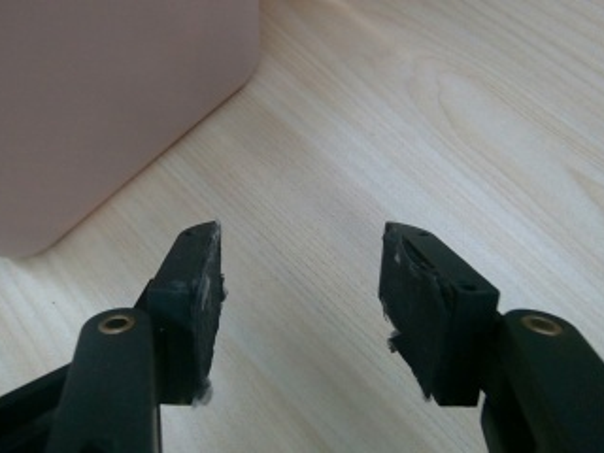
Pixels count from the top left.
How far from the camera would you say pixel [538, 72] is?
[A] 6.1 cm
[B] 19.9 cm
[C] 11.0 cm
[B]
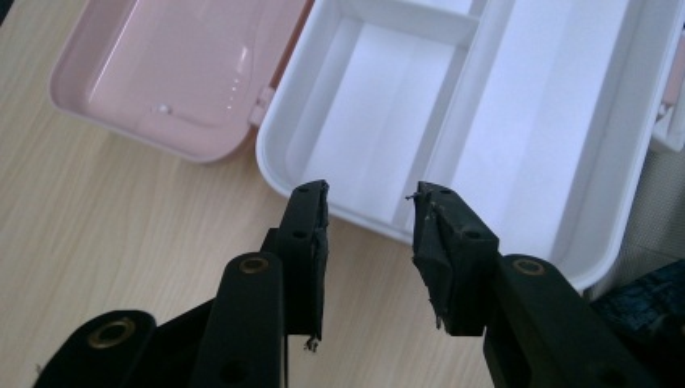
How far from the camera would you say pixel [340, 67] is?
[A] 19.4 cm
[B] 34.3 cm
[A]
